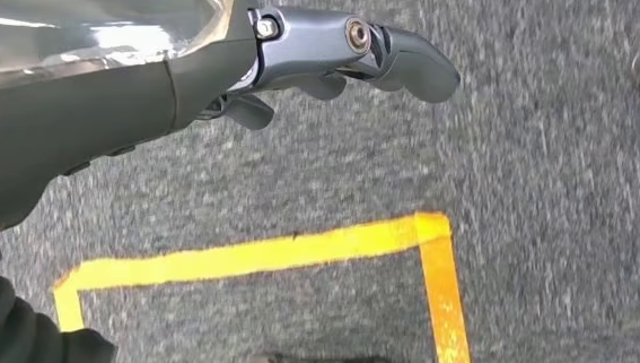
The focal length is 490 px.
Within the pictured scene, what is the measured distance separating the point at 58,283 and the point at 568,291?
1.866 feet

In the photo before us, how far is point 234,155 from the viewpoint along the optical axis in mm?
536

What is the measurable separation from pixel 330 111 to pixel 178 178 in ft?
0.601

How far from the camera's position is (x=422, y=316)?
503 millimetres

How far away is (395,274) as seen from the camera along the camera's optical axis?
508 mm

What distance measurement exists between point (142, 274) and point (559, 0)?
526 mm

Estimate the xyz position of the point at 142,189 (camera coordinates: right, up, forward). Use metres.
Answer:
(-0.199, -0.009, 0.554)

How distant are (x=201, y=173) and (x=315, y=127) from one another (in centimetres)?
13.6

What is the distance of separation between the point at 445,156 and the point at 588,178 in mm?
143

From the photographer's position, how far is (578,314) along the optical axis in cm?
47.7

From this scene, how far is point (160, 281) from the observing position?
0.551m

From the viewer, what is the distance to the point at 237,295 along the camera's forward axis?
537mm

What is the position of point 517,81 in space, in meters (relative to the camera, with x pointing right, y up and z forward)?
(0.198, 0.099, 0.486)

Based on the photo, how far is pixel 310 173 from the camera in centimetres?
52.3

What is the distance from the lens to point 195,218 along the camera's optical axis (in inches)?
21.43

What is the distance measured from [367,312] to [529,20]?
1.113 ft

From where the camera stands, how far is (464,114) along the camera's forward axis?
49.5 centimetres

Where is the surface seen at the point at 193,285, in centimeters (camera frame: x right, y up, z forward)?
(-14.2, -11.7, 54.5)
